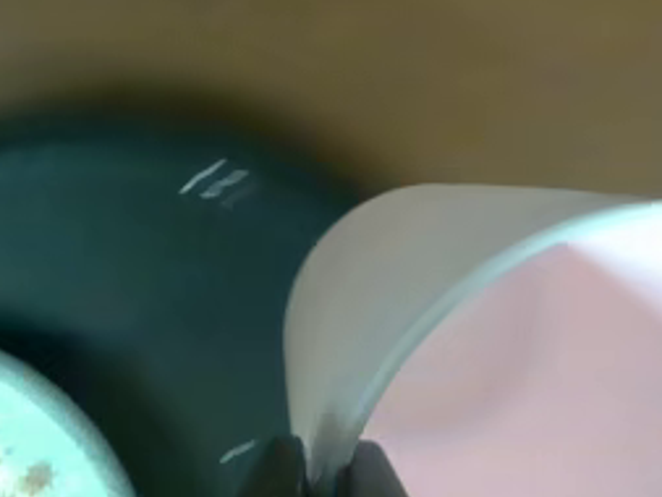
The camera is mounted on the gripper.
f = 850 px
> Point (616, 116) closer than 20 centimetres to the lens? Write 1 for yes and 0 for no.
0
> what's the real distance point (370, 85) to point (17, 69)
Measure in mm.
138 millimetres
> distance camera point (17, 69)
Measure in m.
0.324 metres
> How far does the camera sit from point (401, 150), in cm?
31.9 centimetres
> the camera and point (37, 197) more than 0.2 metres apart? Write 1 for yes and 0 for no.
1
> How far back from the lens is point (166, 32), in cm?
32.1 centimetres
